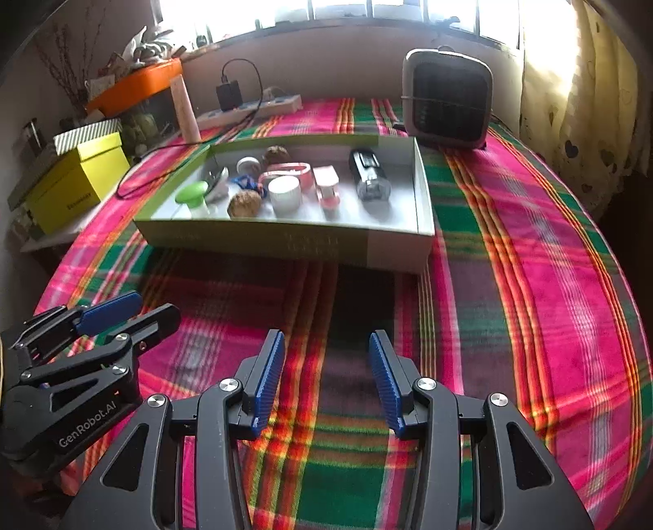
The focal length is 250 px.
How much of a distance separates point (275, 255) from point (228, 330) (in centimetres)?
6.0

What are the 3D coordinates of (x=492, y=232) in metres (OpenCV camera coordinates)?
(0.140, -0.034, 0.173)

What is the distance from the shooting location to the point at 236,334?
14.1 centimetres

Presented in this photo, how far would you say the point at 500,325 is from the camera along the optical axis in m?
0.12

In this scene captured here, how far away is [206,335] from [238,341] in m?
0.02

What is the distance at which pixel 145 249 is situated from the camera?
0.671 feet

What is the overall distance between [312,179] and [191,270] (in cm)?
13.6

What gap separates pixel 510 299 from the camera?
135 mm

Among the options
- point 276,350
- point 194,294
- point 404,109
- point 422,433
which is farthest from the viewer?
point 404,109

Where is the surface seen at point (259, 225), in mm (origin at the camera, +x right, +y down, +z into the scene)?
(-40, -30, 149)

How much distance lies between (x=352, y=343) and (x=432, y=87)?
299 millimetres

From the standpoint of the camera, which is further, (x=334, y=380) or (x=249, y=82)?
(x=249, y=82)

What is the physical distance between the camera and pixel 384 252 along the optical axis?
14.8 centimetres

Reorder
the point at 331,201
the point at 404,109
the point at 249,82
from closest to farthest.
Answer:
the point at 331,201, the point at 404,109, the point at 249,82

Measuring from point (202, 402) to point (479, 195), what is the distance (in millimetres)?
264

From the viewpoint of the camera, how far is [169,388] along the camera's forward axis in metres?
0.12

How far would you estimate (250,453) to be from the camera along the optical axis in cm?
9.7

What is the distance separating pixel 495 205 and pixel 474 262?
0.293 ft

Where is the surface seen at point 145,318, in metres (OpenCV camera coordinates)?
(-0.099, 0.025, 0.111)

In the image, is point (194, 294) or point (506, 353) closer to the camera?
point (506, 353)

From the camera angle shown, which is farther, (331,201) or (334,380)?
(331,201)

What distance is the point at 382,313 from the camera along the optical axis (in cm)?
14.2

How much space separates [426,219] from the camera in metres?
0.15
